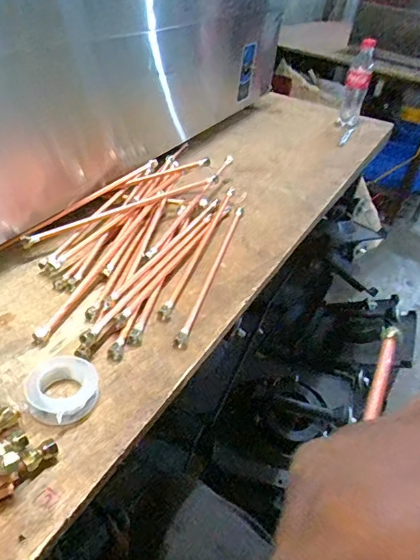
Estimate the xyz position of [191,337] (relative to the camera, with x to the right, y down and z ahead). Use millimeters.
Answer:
(-20, 62, 467)

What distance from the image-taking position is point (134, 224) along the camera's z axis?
617 mm

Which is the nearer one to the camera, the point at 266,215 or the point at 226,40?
the point at 266,215

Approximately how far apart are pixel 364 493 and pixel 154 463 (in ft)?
2.515

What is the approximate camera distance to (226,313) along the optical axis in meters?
0.507

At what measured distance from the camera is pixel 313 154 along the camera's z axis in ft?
3.146

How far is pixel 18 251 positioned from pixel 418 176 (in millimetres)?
2220

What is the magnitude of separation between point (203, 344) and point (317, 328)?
2.739 feet

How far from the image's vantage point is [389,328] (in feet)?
4.186

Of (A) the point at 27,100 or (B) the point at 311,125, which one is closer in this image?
(A) the point at 27,100

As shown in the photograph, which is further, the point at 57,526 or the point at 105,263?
the point at 105,263

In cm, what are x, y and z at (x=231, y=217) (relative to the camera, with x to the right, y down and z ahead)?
(3.4, -9.8, 67.9)

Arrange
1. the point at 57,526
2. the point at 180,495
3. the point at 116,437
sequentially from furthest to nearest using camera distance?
the point at 180,495
the point at 116,437
the point at 57,526

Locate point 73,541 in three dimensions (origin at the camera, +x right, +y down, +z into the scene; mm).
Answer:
(-248, 476, 788)

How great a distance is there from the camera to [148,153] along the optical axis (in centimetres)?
76.8

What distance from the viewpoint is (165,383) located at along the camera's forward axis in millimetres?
416

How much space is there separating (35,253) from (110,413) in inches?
10.21

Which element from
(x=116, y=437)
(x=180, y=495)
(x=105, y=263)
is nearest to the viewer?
(x=116, y=437)

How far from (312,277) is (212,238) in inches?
24.62

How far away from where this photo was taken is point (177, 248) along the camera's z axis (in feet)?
1.917

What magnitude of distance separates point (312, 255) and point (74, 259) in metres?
0.734

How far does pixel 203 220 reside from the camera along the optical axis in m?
0.650

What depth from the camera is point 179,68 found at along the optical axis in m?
1.360
